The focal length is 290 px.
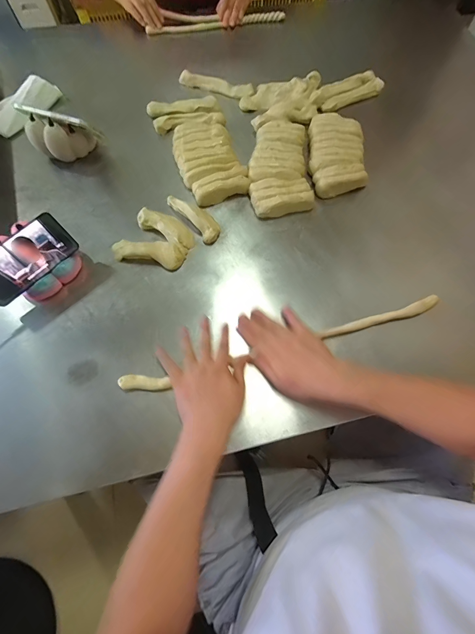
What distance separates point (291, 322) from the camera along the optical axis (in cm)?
50.4

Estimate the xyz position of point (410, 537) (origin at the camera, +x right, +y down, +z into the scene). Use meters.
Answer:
(0.176, 0.224, 0.299)

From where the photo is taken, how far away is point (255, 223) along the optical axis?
591 millimetres

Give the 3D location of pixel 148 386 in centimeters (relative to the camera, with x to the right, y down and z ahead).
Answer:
(-13.9, 10.9, 46.0)

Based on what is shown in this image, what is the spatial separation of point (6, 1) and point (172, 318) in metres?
2.13

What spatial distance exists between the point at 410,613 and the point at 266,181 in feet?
2.10

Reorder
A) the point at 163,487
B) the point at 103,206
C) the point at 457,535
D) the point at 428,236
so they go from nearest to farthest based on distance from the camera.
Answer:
the point at 457,535 < the point at 163,487 < the point at 103,206 < the point at 428,236

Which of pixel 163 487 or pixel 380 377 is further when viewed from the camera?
pixel 380 377

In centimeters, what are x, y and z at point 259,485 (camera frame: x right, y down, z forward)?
(3.8, 29.5, 51.4)

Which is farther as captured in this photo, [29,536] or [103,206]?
[29,536]

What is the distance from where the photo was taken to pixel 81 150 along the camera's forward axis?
655 mm

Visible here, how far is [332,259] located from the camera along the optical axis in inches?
23.31

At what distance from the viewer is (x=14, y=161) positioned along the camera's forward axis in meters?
0.65

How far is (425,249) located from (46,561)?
1.45 meters

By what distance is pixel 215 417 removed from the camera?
0.42 m

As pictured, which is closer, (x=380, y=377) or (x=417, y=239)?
(x=380, y=377)

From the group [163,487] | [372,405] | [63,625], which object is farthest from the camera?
[63,625]

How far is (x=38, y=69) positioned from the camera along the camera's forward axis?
0.88 meters

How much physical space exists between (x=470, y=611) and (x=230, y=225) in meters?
0.57

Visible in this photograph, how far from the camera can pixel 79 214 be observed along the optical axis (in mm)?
613

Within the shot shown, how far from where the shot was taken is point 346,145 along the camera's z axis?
0.63 metres

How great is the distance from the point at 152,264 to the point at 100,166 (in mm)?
324

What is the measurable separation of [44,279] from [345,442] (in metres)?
0.62
